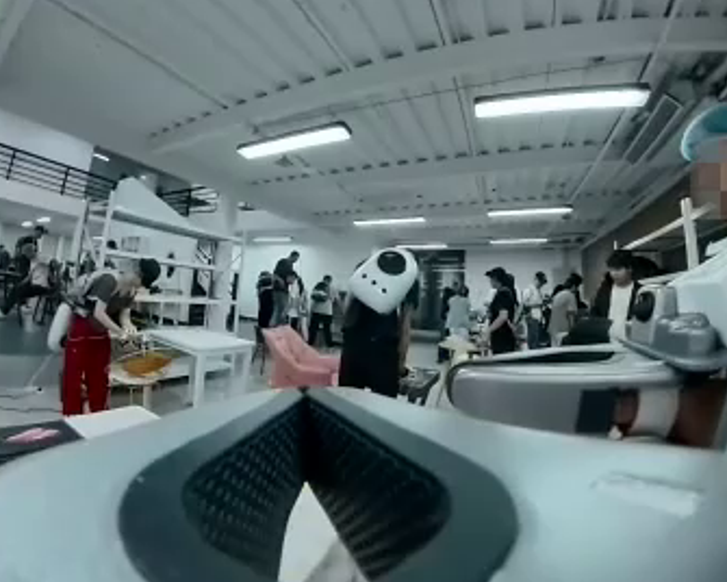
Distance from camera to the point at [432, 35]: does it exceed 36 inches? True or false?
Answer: True.
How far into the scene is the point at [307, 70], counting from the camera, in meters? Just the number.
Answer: 2.072
